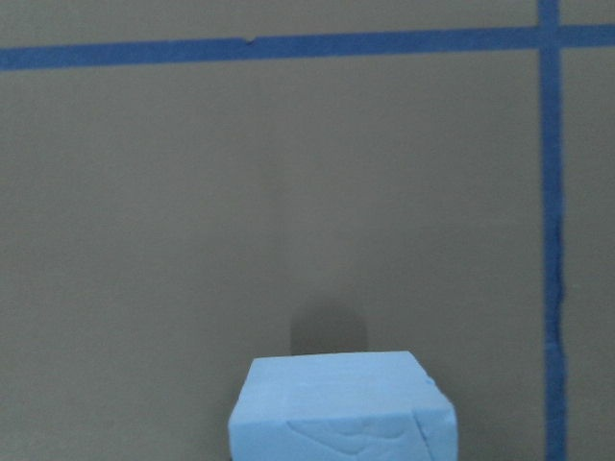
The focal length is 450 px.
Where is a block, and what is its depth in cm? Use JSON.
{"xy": [356, 405], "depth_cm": 13.2}
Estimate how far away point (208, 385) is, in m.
0.199
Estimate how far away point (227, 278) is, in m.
0.199
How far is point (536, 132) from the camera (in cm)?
20.0
